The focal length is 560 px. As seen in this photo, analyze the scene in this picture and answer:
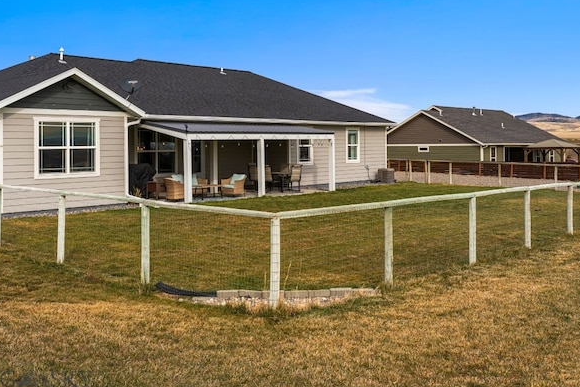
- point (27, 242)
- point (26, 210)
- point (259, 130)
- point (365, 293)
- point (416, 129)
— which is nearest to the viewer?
point (365, 293)

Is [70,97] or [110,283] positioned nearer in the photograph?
[110,283]

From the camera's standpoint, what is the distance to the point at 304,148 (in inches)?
907

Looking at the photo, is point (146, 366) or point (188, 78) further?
point (188, 78)

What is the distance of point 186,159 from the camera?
1636cm

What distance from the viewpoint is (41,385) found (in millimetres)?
3691

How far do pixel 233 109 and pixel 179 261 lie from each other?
12.9 meters

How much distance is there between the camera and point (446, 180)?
30.4 meters

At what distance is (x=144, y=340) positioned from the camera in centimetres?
471

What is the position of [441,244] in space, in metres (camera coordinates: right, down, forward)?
(2.73, 0.92, 10.00)

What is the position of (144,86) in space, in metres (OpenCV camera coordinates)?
(-5.32, -3.91, 20.30)

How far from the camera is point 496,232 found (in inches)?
452

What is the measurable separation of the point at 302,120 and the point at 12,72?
34.4 feet

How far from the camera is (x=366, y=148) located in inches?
973

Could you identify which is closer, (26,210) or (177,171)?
(26,210)

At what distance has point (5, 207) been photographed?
13.6 metres

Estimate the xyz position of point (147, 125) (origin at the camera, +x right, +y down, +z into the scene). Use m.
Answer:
(-4.42, -2.11, 17.21)

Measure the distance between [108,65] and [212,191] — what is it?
694 centimetres

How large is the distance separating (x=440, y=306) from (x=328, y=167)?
58.6 feet

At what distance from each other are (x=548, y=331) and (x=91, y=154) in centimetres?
1294

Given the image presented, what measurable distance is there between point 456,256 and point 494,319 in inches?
140

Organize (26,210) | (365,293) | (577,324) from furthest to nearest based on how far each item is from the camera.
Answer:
(26,210), (365,293), (577,324)

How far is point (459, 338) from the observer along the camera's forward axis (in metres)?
4.81
